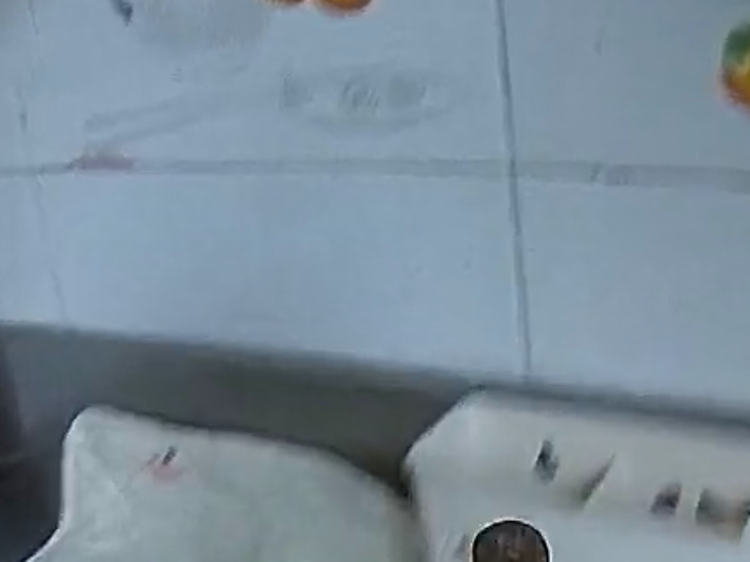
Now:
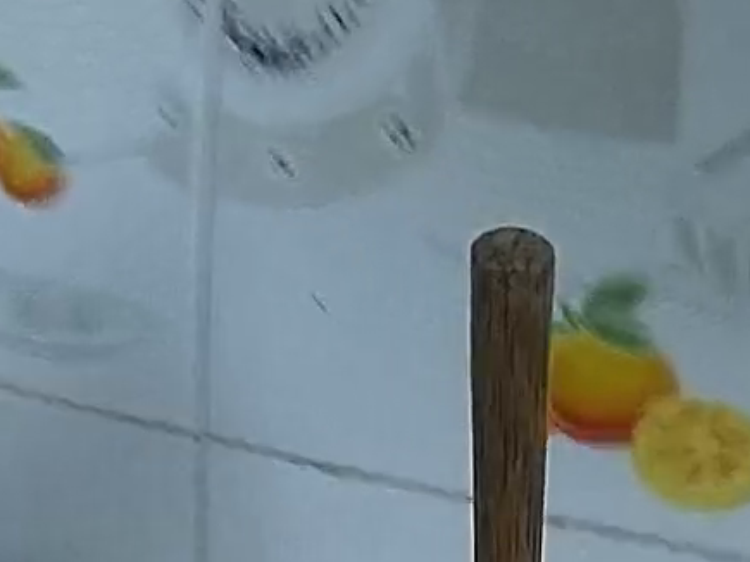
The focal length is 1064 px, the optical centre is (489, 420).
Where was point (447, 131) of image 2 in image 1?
out of view
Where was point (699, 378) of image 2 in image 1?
out of view
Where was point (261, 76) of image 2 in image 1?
out of view
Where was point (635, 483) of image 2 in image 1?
out of view
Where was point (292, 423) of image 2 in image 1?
[586, 142]
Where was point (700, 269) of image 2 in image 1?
out of view
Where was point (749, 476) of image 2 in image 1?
out of view
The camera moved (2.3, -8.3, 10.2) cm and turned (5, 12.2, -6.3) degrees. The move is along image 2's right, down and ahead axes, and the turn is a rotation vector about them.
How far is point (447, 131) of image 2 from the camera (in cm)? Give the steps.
In image 1: out of view, so can't triangulate
Depth ≈ 31.3 cm
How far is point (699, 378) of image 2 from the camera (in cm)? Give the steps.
In image 1: out of view, so can't triangulate
Depth ≈ 31.8 cm
